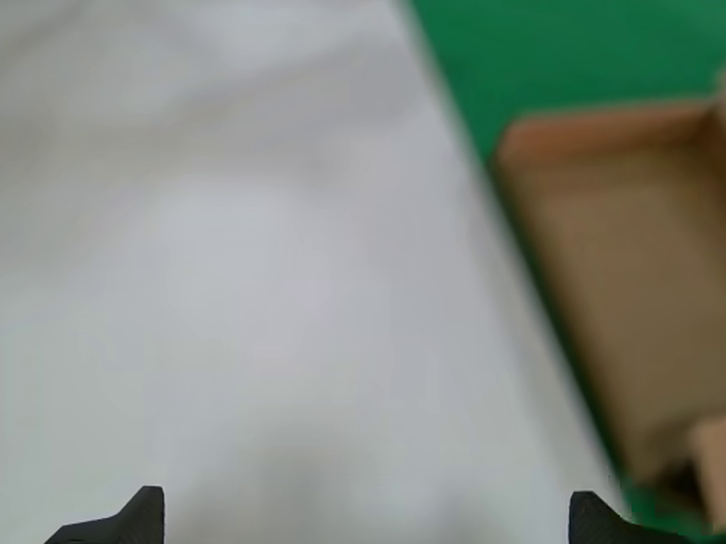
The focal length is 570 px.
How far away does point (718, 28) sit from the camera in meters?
0.575

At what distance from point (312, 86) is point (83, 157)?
0.612 feet

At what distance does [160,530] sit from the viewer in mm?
148

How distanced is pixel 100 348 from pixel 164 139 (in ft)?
0.549

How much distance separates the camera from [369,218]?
401mm

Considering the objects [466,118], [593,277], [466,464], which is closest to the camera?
[466,464]

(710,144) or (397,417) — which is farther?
(710,144)

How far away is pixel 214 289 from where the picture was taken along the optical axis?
0.354 meters

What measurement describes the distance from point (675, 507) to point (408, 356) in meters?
0.170

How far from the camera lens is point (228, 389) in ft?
1.058

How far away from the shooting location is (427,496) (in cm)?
30.9

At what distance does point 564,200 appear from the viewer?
1.417 ft

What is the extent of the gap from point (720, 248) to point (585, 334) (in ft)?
0.467

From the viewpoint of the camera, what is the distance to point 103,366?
0.318m

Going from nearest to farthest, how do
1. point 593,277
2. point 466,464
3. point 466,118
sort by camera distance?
point 466,464 → point 593,277 → point 466,118

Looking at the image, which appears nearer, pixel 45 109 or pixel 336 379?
pixel 336 379

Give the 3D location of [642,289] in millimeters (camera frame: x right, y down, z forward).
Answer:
(192, 12, 400)

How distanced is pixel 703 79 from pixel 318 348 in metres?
0.454

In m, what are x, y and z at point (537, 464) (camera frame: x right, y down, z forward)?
(0.099, 0.109, 0.328)

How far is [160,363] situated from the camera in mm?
324

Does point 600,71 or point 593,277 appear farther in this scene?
point 600,71

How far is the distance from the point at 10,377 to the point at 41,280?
0.063 metres

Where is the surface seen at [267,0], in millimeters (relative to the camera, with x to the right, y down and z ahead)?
(-86, -247, 506)
